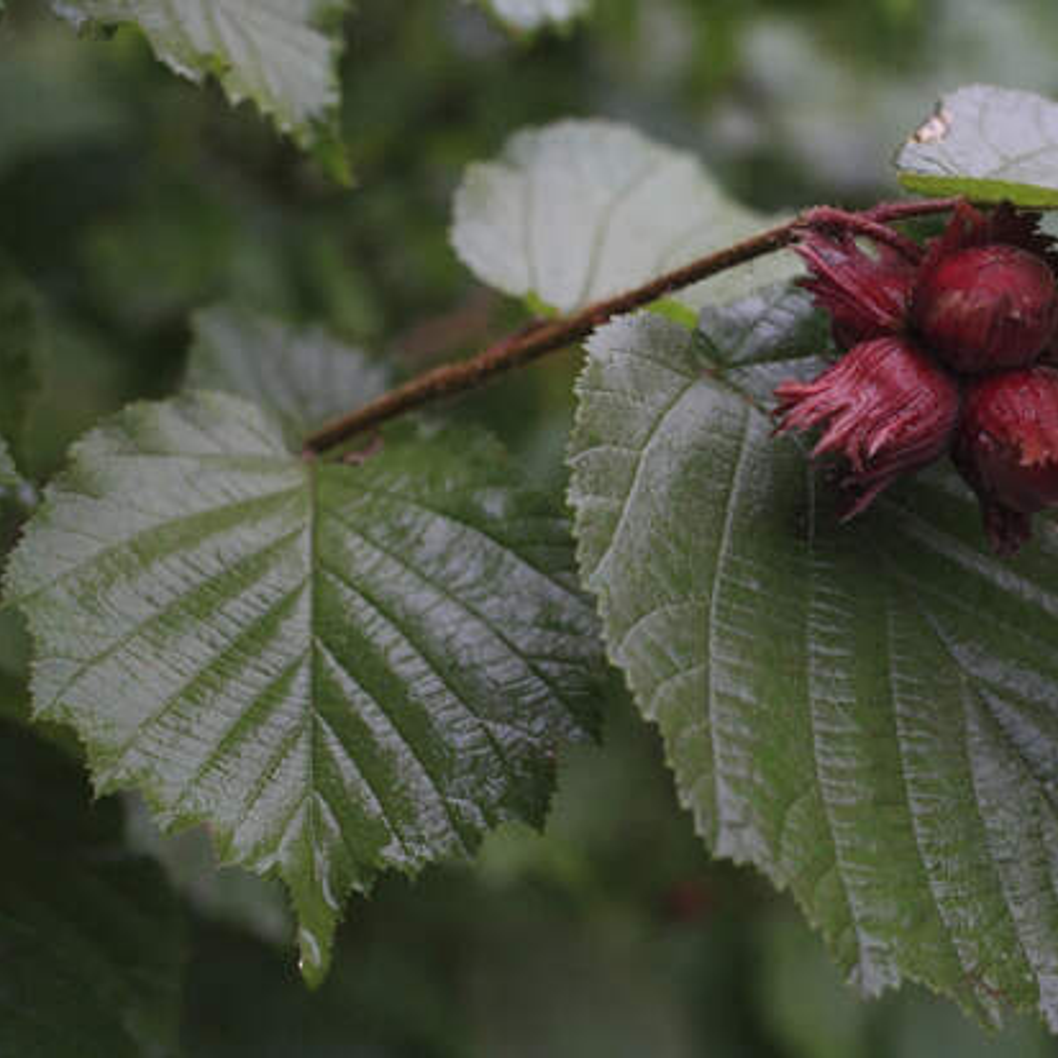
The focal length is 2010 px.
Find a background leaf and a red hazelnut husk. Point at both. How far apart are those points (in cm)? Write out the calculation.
Background leaf: at (306, 639), depth ≈ 25.4 cm
Red hazelnut husk: at (874, 413), depth ≈ 23.6 cm
Gap across the image ≈ 7.6 cm
Depth gap = 25.4 - 23.6 = 1.8 cm
Distance = √(gap across the image² + depth gap²) = √(7.6² + 1.8²) = 7.8 cm
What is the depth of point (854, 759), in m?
0.239
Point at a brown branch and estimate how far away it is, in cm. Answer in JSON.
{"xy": [582, 324], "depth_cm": 26.7}
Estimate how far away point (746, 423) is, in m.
0.257
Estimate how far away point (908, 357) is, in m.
0.241
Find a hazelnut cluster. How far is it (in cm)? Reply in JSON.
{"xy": [959, 367], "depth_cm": 24.2}
